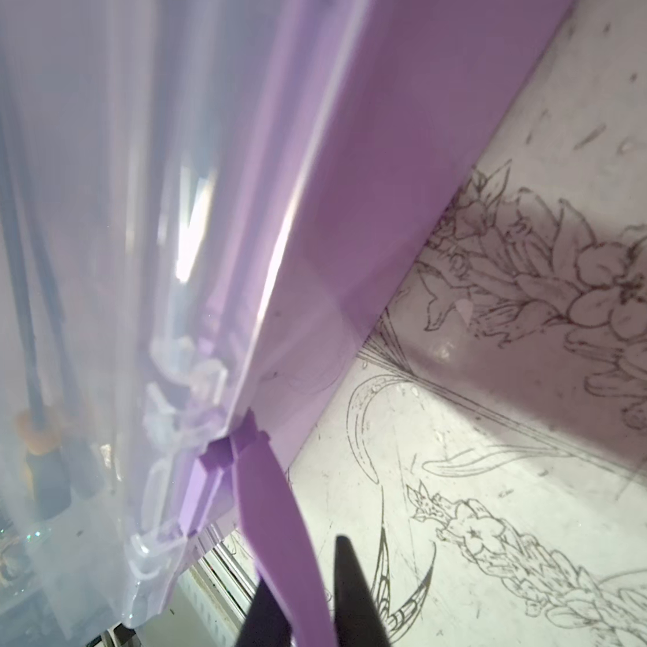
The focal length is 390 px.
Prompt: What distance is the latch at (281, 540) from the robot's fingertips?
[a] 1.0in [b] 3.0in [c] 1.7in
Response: [a]

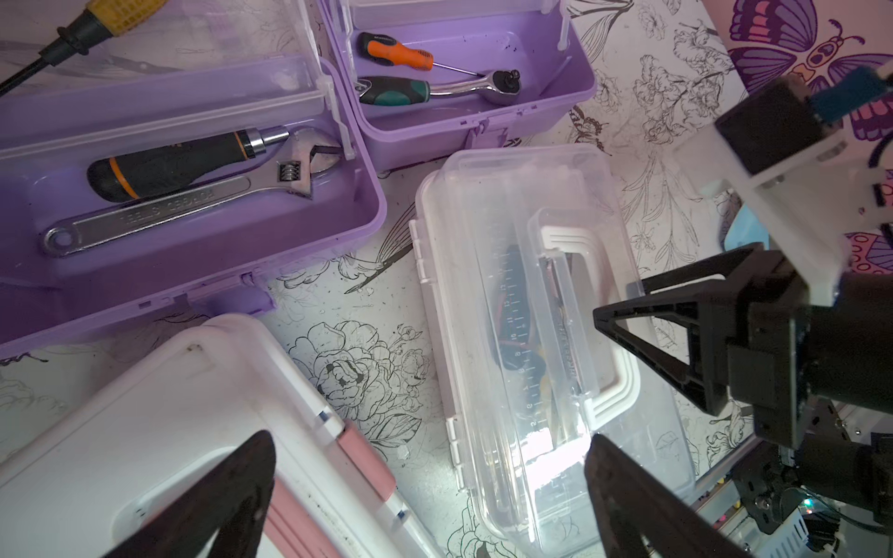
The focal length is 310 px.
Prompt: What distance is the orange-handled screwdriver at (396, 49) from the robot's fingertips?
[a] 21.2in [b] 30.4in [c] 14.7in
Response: [c]

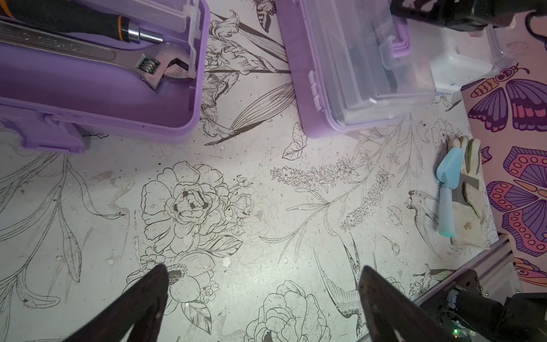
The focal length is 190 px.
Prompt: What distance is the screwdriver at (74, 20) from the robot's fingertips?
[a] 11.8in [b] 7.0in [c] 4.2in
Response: [a]

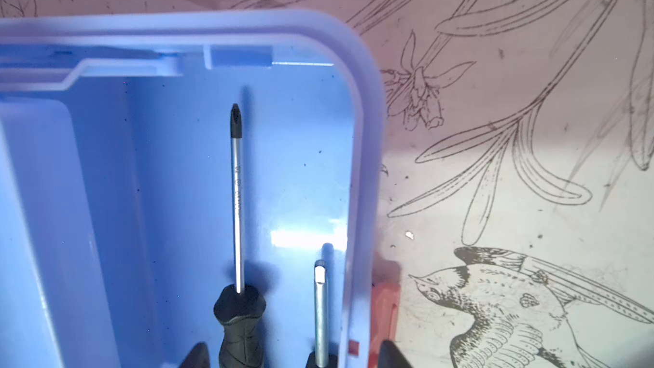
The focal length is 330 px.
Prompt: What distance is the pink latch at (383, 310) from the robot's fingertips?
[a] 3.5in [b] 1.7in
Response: [a]

